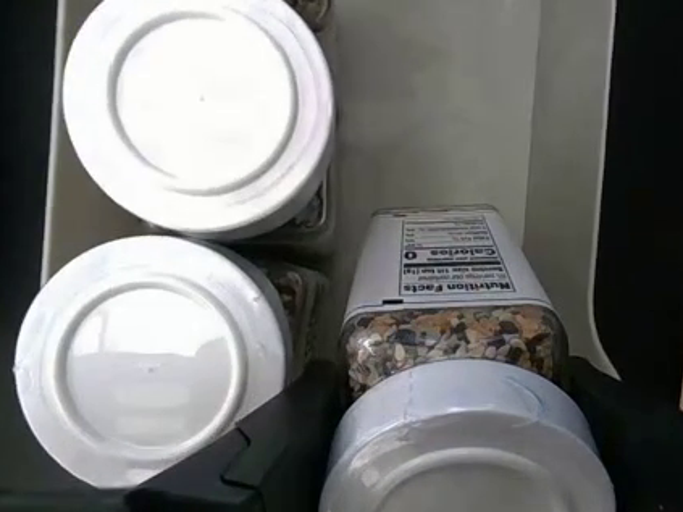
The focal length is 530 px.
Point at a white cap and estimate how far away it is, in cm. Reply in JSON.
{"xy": [154, 346], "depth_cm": 8.4}
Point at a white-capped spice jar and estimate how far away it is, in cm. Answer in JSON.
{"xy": [199, 94], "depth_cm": 8.5}
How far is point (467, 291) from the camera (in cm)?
9.4
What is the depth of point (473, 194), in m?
0.20
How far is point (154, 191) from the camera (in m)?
0.09
